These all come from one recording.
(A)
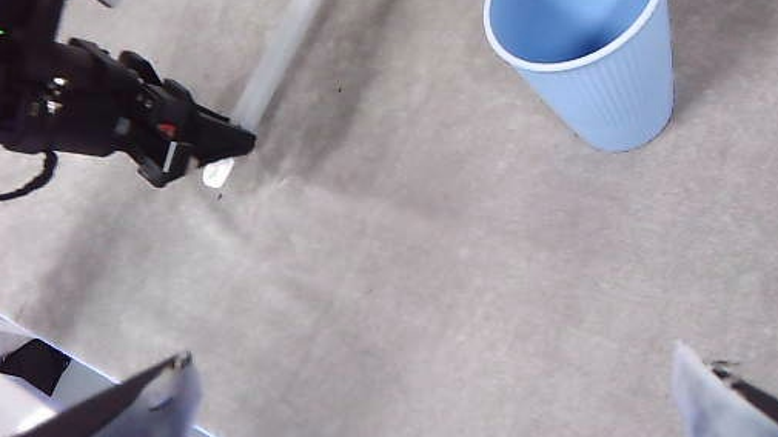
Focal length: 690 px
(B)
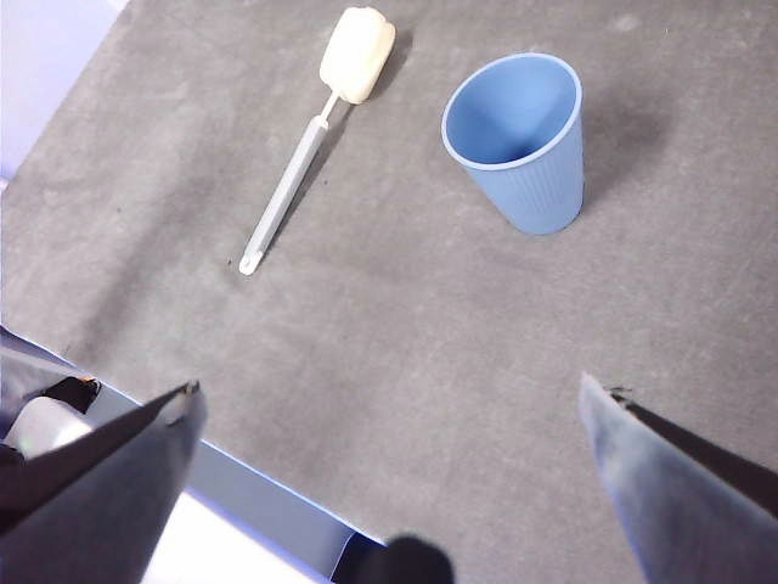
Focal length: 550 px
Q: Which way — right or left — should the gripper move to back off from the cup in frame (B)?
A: left
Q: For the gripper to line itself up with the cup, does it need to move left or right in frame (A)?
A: right
